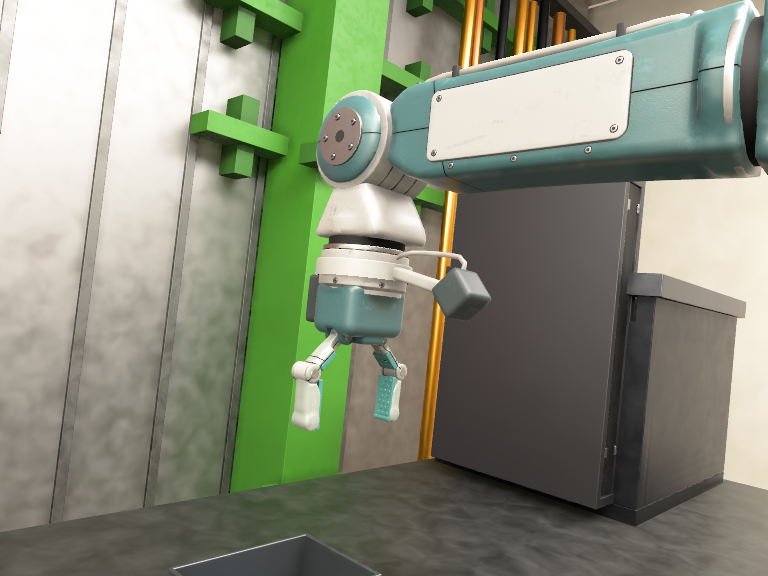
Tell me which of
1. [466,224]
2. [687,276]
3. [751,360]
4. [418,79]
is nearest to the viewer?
[466,224]

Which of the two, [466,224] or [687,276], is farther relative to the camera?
[687,276]

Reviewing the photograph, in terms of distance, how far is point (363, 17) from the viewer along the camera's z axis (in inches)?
72.81

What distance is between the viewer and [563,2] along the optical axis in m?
2.96

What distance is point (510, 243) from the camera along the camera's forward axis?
125.8 cm

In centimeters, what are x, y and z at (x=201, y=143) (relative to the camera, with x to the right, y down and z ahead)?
(-55.1, -43.6, 178.0)

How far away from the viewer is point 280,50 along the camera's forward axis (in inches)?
77.42

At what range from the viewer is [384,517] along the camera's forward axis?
1.00 meters

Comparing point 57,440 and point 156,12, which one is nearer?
point 57,440

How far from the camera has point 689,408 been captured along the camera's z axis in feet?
4.26

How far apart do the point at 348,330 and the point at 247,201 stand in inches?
62.83

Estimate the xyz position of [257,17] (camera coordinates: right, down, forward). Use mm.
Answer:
(-388, -830, 1810)

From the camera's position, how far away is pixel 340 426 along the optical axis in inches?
73.64

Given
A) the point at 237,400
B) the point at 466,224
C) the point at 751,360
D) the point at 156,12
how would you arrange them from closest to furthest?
1. the point at 466,224
2. the point at 156,12
3. the point at 237,400
4. the point at 751,360

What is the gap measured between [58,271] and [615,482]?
4.590 ft

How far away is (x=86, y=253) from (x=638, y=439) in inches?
54.60

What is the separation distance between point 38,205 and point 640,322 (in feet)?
4.67

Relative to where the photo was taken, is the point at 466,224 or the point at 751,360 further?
the point at 751,360

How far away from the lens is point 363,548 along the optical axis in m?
0.87

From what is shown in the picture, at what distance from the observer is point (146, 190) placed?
166.8cm

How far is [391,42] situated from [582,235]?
1.52m

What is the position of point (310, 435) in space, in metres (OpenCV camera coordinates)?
(-0.222, 0.446, 1.784)

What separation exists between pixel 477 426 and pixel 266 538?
55.5 cm
